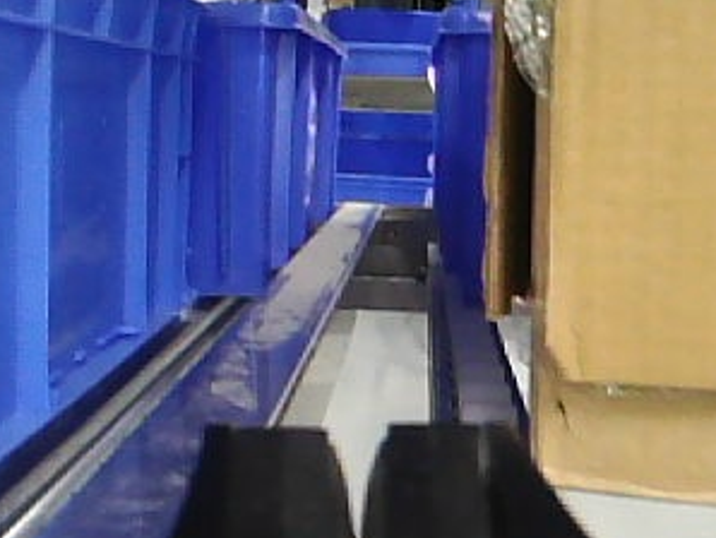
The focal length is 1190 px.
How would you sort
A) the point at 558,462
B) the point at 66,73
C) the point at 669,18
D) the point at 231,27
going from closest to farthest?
the point at 669,18 → the point at 558,462 → the point at 66,73 → the point at 231,27

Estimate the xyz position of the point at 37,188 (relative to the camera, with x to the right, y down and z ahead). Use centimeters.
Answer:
(-9.9, -2.5, 37.0)

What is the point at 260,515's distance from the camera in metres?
0.10

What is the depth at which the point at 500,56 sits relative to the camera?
14.20 inches

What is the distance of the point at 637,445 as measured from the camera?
1.170ft

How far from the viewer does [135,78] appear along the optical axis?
1.656ft

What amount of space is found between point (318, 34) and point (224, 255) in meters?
0.17

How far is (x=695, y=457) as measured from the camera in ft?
1.16

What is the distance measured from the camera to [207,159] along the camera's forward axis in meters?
0.66

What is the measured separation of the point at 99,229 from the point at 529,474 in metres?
0.39

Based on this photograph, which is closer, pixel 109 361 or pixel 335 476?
pixel 335 476

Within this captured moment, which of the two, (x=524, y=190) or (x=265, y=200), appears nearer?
(x=524, y=190)

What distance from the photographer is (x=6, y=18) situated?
0.34 meters

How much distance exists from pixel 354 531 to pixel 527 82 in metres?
0.27

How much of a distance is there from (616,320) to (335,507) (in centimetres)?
25.4

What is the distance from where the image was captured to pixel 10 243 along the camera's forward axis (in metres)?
0.36

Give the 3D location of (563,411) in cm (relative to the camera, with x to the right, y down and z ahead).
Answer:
(6.1, 4.3, 36.2)

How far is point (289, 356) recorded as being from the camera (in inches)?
17.37

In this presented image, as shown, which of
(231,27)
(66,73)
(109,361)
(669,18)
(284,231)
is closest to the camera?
(669,18)

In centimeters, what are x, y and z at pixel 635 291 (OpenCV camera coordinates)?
(7.9, 0.7, 34.3)

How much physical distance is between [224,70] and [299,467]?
0.56m

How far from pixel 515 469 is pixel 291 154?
0.66m

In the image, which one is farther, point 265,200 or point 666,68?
point 265,200
